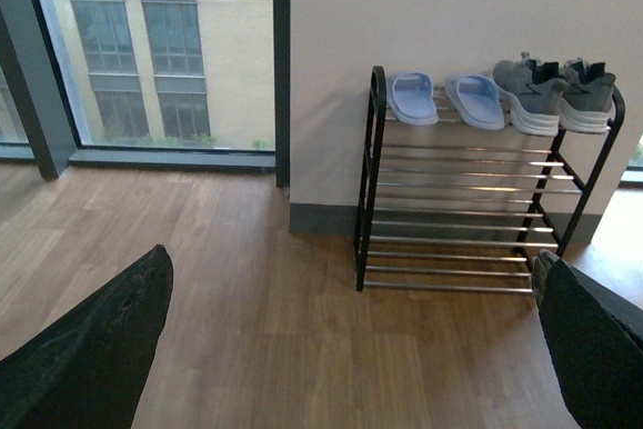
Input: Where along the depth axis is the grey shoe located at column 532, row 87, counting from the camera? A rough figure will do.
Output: About 842 millimeters.
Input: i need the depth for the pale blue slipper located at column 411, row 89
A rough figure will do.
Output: About 934 millimeters.
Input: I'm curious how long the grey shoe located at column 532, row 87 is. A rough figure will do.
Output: About 160 millimeters.
